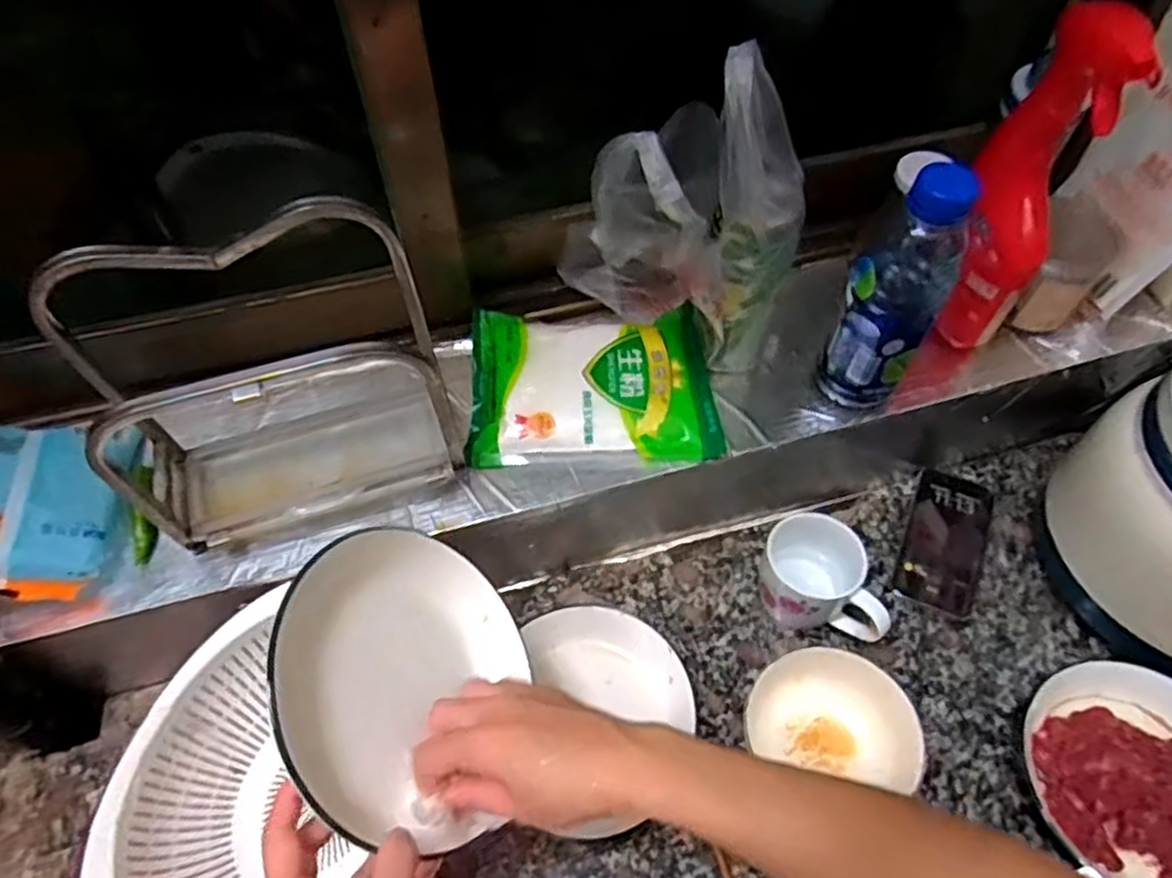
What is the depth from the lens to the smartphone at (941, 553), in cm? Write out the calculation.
Opposite edges: (964, 479), (929, 607)
Actual size across the view ≈ 12.5 cm
Apparent size = sqrt((964 - 929)^2 + (607 - 479)^2) = 133 px
Focal length ≈ 730 px
Distance from the camera = focal length * actual size / apparent size = 730 * 12.5 / 133 = 68.6 cm
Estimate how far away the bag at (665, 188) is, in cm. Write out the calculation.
Opposite edges: (756, 41), (642, 323)
Actual size across the view ≈ 23.5 cm
Apparent size = sqrt((756 - 642)^2 + (323 - 41)^2) = 304 px
Distance from the camera = focal length * actual size / apparent size = 730 * 23.5 / 304 = 56.4 cm
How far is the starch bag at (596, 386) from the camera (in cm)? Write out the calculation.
Opposite edges: (464, 447), (727, 442)
Actual size across the view ≈ 22.7 cm
Apparent size = sqrt((727 - 464)^2 + (447 - 442)^2) = 263 px
Distance from the camera = focal length * actual size / apparent size = 730 * 22.7 / 263 = 63.0 cm
